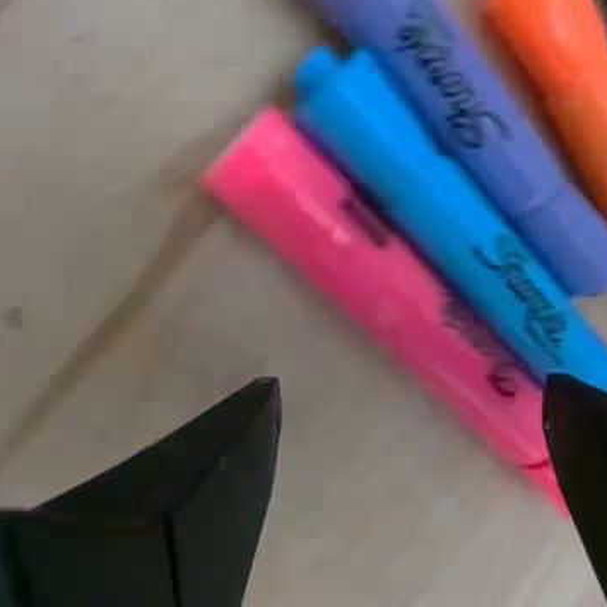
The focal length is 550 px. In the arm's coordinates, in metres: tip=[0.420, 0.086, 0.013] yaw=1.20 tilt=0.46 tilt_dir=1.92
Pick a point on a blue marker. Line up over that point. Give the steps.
Blue marker: at (356, 117)
Where the gripper would land: (385, 385)
Offset right in the picture ≈ -0.014 m
Offset up in the picture ≈ 0.052 m
Picture right, in the arm's axes = (cos(yaw), sin(yaw)) = (cos(1.20), sin(1.20)) = (0.362, 0.932)
Picture up, in the arm's axes = (-sin(yaw), cos(yaw)) = (-0.932, 0.362)
Move = offset right × picture right + offset up × picture up = -0.014 × (0.362, 0.932) + 0.052 × (-0.932, 0.362) = (-0.054, 0.006) m
Goal = tip + move = (0.420, 0.086) + (-0.054, 0.006) = (0.366, 0.092) m
Length of the move = √((-0.054)² + 0.006²) = 0.054 m
Lined up to begin with (within 0.02 m)? 0.054 ≥ 0.02, so no
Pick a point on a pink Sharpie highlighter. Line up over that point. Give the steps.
Pink Sharpie highlighter: at (272, 180)
Where the gripper would land: (385, 385)
Offset right in the picture ≈ -0.028 m
Offset up in the picture ≈ 0.041 m
Picture right, in the arm's axes = (cos(yaw), sin(yaw)) = (cos(1.20), sin(1.20)) = (0.362, 0.932)
Picture up, in the arm's axes = (-sin(yaw), cos(yaw)) = (-0.932, 0.362)
Move = offset right × picture right + offset up × picture up = -0.028 × (0.362, 0.932) + 0.041 × (-0.932, 0.362) = (-0.048, -0.011) m
Goal = tip + move = (0.420, 0.086) + (-0.048, -0.011) = (0.372, 0.075) m
Length of the move = √((-0.048)² + (-0.011)²) = 0.049 m
Lined up to begin with (within 0.02 m)? 0.049 ≥ 0.02, so no
